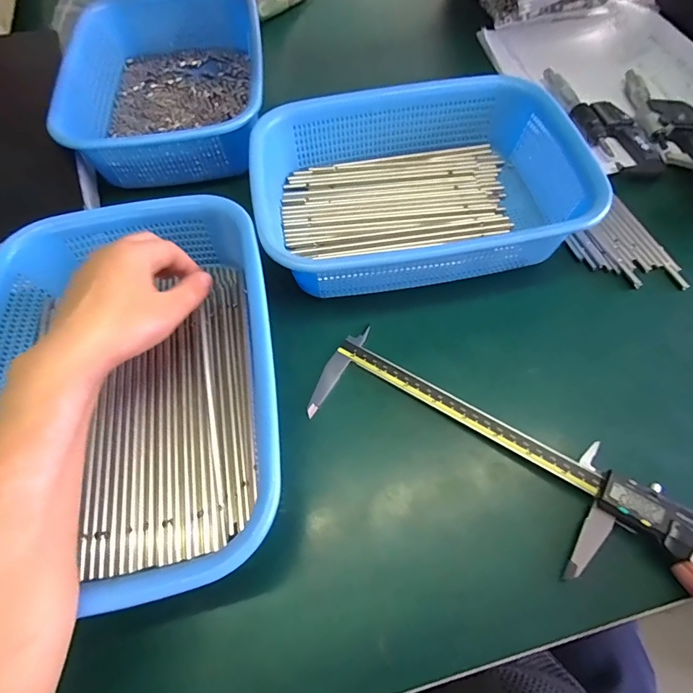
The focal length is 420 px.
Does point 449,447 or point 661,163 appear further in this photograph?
point 661,163

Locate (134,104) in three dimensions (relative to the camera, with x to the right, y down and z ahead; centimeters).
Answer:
(-25.6, -29.3, 50.2)

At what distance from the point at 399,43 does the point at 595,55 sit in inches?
18.06

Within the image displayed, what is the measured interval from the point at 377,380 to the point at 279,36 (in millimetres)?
571

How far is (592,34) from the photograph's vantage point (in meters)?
0.541

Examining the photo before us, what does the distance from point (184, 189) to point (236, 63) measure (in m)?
0.198

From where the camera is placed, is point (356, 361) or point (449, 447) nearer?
point (449, 447)

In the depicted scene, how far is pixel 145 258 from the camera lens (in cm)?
27.5

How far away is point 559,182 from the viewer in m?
0.379

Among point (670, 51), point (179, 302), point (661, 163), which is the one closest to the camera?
point (179, 302)

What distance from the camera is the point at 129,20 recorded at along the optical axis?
505mm

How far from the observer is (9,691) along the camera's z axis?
0.555ft

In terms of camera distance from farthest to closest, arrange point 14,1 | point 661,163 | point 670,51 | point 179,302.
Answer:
point 14,1 > point 670,51 > point 661,163 > point 179,302

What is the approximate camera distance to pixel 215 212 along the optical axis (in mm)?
343

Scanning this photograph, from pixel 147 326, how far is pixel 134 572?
155 mm

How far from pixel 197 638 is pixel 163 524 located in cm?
7.3

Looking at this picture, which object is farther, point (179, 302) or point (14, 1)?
point (14, 1)

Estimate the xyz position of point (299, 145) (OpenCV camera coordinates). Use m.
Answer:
(-0.048, -0.206, 0.424)

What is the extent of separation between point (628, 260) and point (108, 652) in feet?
1.622

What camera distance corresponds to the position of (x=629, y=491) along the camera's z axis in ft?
0.915

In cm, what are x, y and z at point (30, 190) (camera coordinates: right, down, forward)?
(-45.3, -22.3, 59.5)

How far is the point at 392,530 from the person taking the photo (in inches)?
11.74

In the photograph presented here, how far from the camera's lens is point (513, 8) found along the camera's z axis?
529 mm
